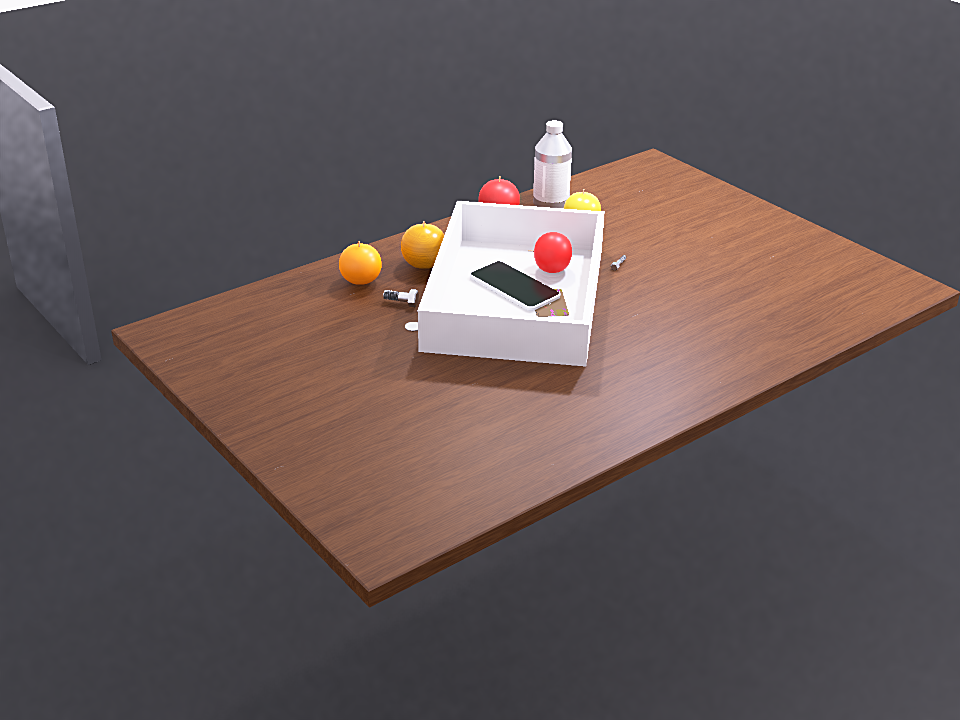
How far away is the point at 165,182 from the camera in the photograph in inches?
173.25

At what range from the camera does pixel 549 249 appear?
2101mm

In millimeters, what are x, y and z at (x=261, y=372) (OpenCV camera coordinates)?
(-329, 19, 1888)

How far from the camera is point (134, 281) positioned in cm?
381.6

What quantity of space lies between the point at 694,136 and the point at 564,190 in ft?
8.513

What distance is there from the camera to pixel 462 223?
2225 mm

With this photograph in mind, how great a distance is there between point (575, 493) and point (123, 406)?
1912mm

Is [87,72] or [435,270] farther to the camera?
[87,72]

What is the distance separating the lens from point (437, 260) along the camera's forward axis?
203.1cm

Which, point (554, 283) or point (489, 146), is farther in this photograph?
point (489, 146)

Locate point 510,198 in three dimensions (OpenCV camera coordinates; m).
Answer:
(0.056, -0.294, 2.280)

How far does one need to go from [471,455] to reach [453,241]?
0.535m

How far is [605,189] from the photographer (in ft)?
7.980

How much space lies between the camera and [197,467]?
10.034 ft

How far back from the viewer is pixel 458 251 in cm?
220.8

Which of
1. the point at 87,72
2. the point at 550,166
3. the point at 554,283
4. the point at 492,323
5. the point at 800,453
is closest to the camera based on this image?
the point at 492,323

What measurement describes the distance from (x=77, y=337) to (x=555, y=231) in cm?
173.3
